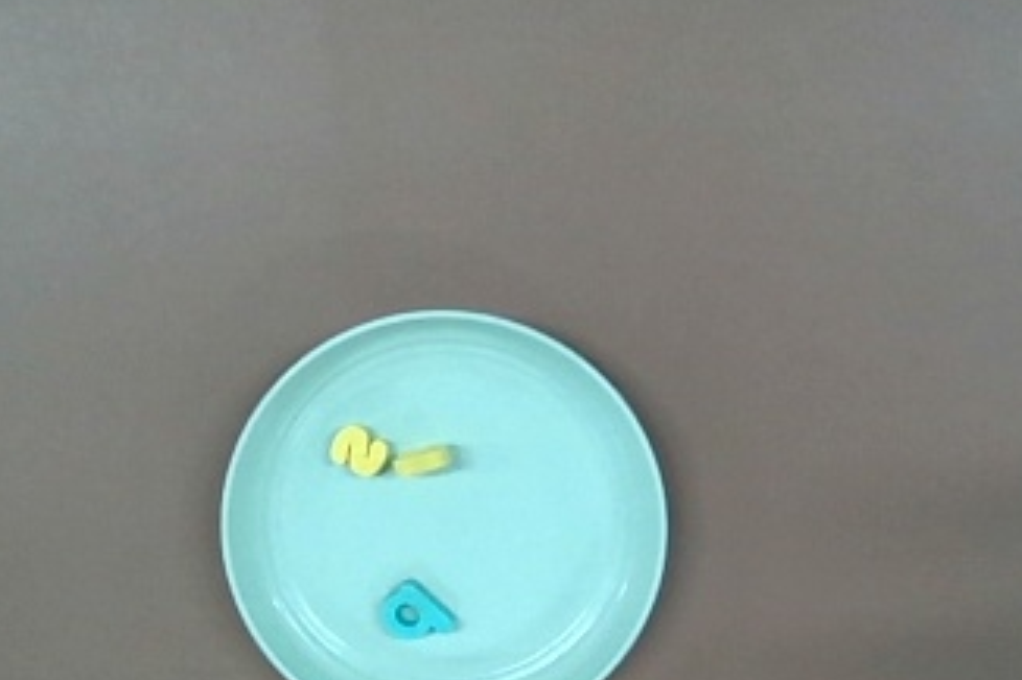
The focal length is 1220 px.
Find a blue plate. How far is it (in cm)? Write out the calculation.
Position in the image: (537, 537)
Endpoints: (224, 526), (666, 526)
Size in the image = 666 - 224 = 442 px
Real size ~ 19.7 cm
Distance = focal length * real size / size in the image = 1220 * 19.7 / 442 = 54.4 cm
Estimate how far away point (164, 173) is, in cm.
53.6
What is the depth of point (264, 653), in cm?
57.8
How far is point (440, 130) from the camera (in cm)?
53.4
